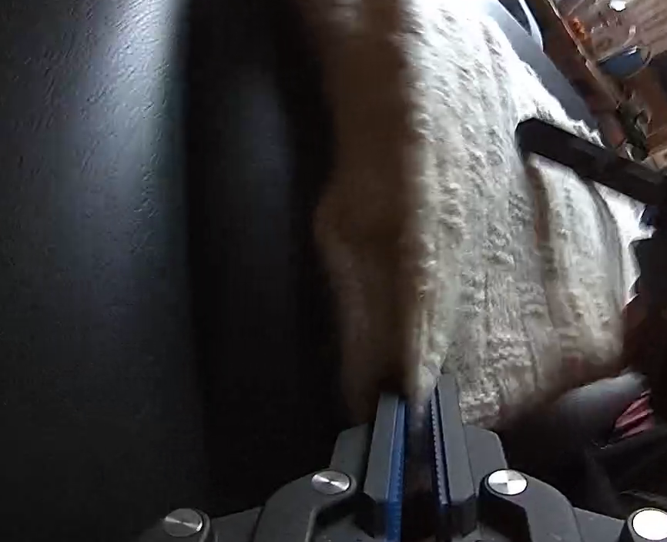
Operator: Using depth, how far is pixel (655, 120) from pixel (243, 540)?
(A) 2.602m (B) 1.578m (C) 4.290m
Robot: (A) 2.602m
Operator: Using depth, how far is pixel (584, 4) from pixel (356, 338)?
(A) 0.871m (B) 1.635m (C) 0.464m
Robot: (B) 1.635m
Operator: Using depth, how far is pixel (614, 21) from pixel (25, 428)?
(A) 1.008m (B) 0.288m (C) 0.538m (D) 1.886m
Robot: (D) 1.886m
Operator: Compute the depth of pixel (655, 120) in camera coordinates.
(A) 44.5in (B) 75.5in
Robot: (B) 75.5in
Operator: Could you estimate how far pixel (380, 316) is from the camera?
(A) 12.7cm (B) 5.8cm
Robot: (A) 12.7cm
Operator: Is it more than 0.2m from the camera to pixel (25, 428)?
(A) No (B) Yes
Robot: (A) No
